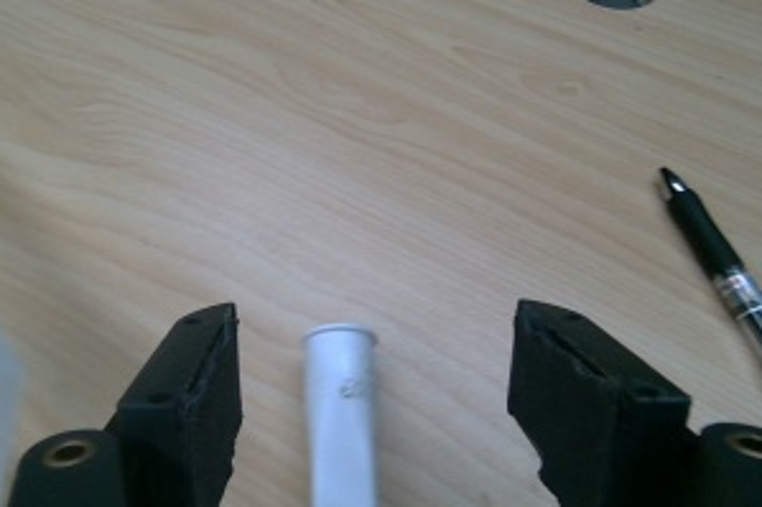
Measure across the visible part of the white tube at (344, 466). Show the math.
Real size ≈ 1.9 cm
Edges: (313, 467), (377, 465)
Apparent size = sqrt((377 - 313)^2 + (467 - 465)^2) = 64 px
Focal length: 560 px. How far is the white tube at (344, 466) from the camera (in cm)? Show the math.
Depth = focal length * real size / apparent size = 560 * 1.9 / 64 = 16.6 cm
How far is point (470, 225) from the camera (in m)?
0.234
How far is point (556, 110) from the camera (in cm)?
26.5
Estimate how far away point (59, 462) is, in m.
0.065
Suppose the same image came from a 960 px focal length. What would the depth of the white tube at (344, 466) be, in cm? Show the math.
Depth = focal length * real size / apparent size = 960 * 1.9 / 64 = 28.5 cm
